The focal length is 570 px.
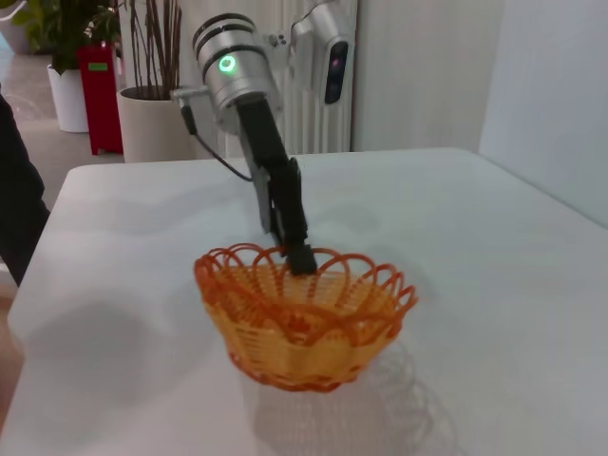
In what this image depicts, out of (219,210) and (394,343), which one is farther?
(219,210)

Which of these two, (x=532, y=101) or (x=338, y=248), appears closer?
(x=338, y=248)

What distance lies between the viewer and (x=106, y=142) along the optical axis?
3.24 m

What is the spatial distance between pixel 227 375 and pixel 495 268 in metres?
0.28

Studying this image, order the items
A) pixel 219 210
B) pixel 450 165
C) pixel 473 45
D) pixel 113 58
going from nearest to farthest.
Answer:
pixel 219 210
pixel 450 165
pixel 473 45
pixel 113 58

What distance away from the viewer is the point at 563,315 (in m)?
0.46

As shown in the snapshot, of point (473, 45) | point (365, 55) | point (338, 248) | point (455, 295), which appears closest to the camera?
point (455, 295)

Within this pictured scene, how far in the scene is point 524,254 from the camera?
559mm

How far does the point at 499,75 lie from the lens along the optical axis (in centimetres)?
81.0

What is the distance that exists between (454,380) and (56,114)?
3946mm

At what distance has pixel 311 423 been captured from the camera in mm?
346

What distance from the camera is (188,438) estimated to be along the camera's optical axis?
13.20 inches

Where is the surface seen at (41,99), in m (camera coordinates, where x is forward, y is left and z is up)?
(4.073, 1.884, 0.912)

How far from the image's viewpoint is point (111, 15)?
3378 mm

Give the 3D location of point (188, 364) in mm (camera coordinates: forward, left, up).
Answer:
(398, 84, -93)

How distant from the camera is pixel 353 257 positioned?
0.53m

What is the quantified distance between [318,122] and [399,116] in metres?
0.51

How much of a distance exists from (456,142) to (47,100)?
3.57 m

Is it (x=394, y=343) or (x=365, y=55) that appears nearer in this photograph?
(x=394, y=343)

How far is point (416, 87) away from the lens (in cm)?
149.4

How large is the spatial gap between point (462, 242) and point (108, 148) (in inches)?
118.43

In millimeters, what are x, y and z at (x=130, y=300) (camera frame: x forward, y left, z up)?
(475, 148, -59)

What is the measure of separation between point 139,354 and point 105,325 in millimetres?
50
